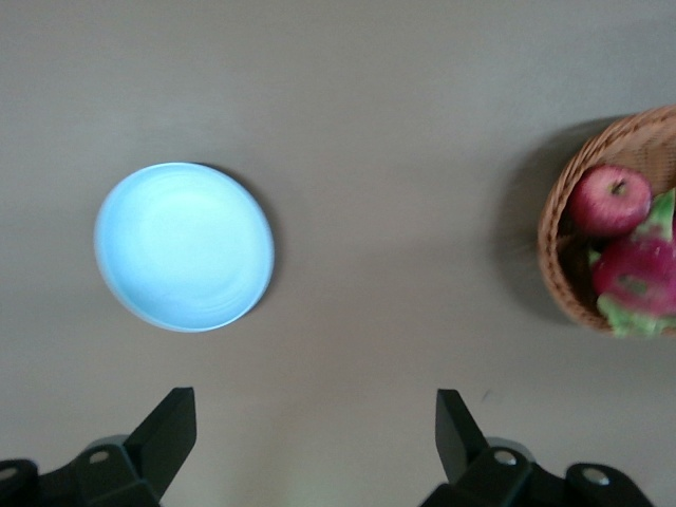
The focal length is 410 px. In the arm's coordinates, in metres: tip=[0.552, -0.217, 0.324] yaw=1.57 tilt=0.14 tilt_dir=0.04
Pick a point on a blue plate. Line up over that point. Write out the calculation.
Blue plate: pixel (184, 245)
Spot straight below the gripper: (330, 246)
Gap right in the image ≈ -0.174 m
Gap up in the image ≈ 0.005 m
Image right, in the arm's axes = (cos(yaw), sin(yaw)) = (cos(1.57), sin(1.57)) = (0.001, 1.000)
Image up, in the arm's axes = (-sin(yaw), cos(yaw)) = (-1.000, 0.001)
Move = gap right * image right + gap up * image up = -0.174 * (0.001, 1.000) + 0.005 * (-1.000, 0.001) = (-0.005, -0.174) m
New position = tip + move = (0.552, -0.217) + (-0.005, -0.174) = (0.547, -0.391) m
Distance to move = sqrt((-0.005)^2 + (-0.174)^2) = 0.174 m
Lined up already (within 0.02 m)? 0.174 >= 0.02, so no
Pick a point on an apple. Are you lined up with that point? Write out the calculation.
Apple: pixel (611, 198)
Spot straight below the gripper: (330, 246)
Gap right in the image ≈ 0.273 m
Gap up in the image ≈ 0.060 m
Image right, in the arm's axes = (cos(yaw), sin(yaw)) = (cos(1.57), sin(1.57)) = (0.001, 1.000)
Image up, in the arm's axes = (-sin(yaw), cos(yaw)) = (-1.000, 0.001)
Move = gap right * image right + gap up * image up = 0.273 * (0.001, 1.000) + 0.060 * (-1.000, 0.001) = (-0.060, 0.273) m
New position = tip + move = (0.552, -0.217) + (-0.060, 0.273) = (0.492, 0.056) m
Distance to move = sqrt((-0.060)^2 + 0.273^2) = 0.280 m
Lined up (within 0.02 m)? 0.280 >= 0.02, so no
